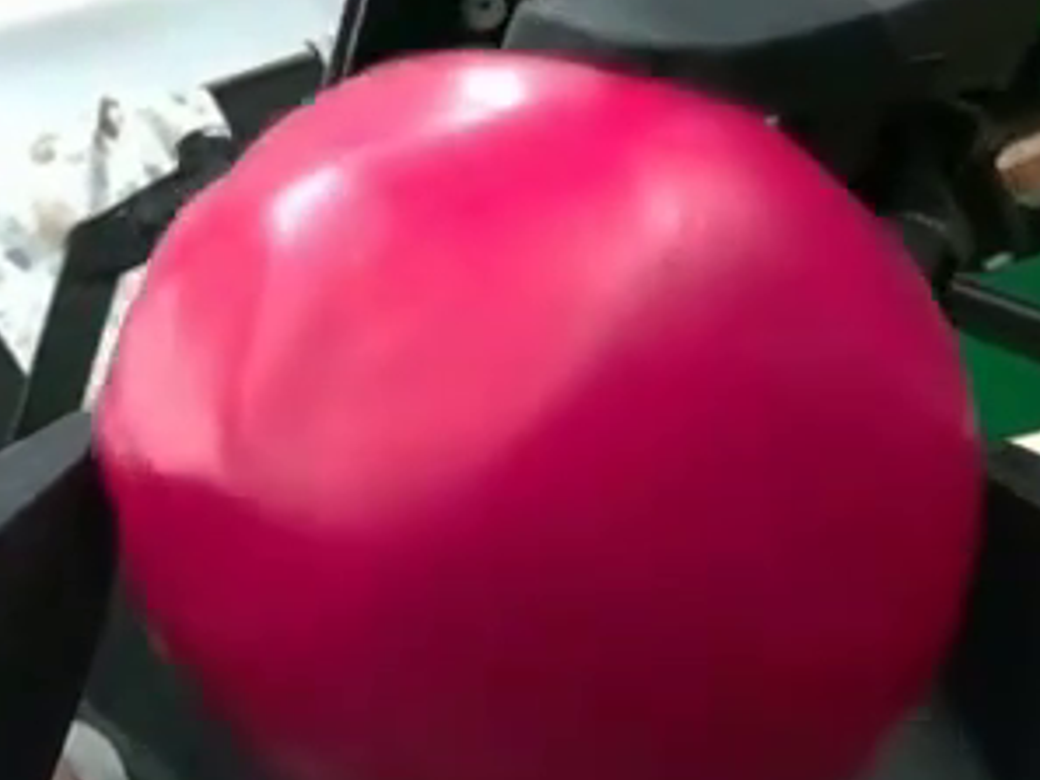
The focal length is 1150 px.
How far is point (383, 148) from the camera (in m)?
0.087
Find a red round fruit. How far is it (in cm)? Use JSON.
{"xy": [541, 449], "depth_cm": 7.8}
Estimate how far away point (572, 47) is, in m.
0.107
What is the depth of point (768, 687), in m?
0.081
